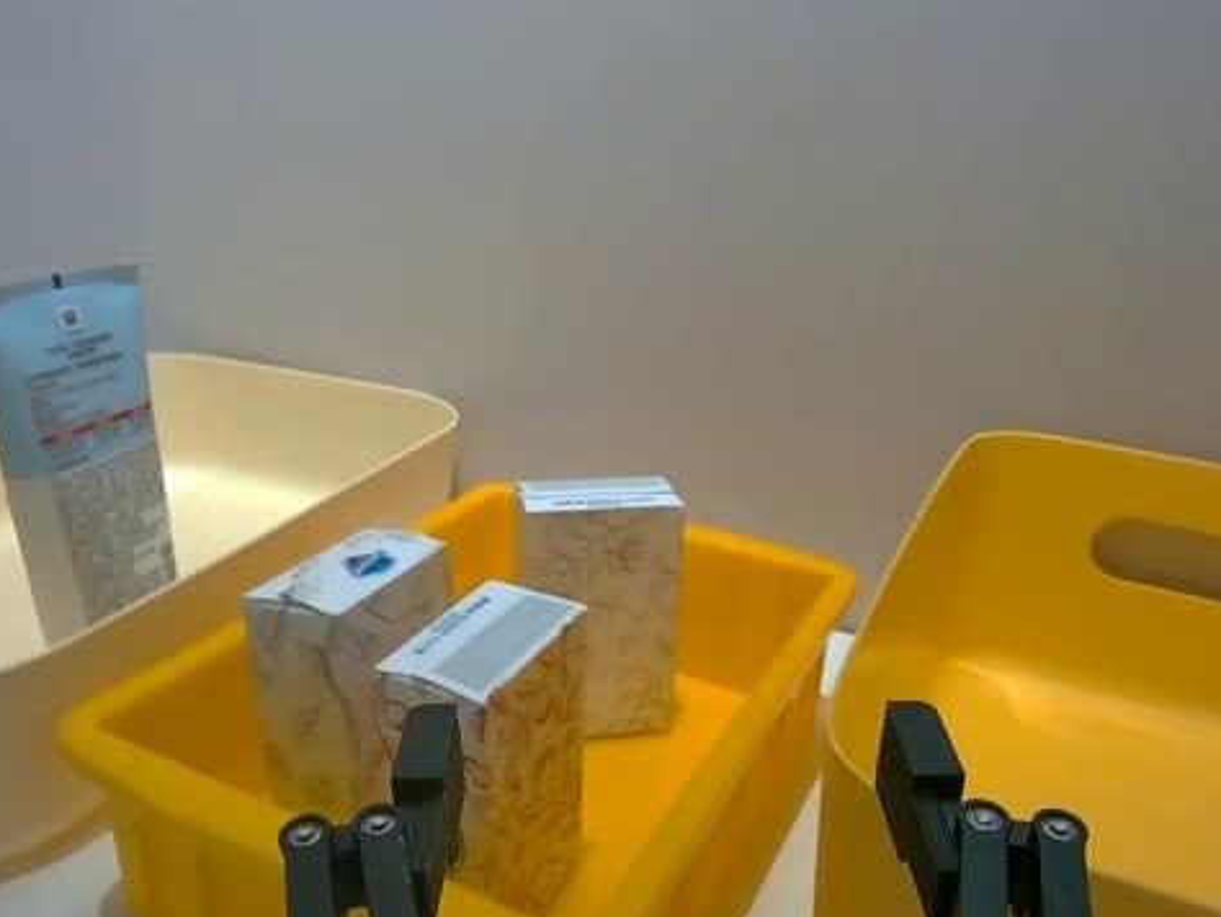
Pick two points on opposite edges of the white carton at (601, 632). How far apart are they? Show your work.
Real size ~ 10.2 cm
Edge pixels: (601, 480), (601, 732)
Size in pixels = 732 - 480 = 252 px
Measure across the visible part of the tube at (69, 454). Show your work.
Real size ~ 5.6 cm
Edge pixels: (3, 471), (156, 433)
Size in pixels = sqrt((156 - 3)**2 + (471 - 433)**2) = 158 px
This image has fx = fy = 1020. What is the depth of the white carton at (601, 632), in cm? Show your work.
Distance = focal length * real size / size in pixels = 1020 * 10.2 / 252 = 41.3 cm
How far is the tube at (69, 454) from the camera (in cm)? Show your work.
Distance = focal length * real size / size in pixels = 1020 * 5.6 / 158 = 36.2 cm
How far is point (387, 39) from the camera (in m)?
0.51
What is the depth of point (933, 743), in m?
0.16
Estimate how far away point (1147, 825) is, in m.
0.39
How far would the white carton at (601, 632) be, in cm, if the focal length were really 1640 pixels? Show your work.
Distance = focal length * real size / size in pixels = 1640 * 10.2 / 252 = 66.4 cm
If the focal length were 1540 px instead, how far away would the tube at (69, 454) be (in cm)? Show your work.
Distance = focal length * real size / size in pixels = 1540 * 5.6 / 158 = 54.6 cm
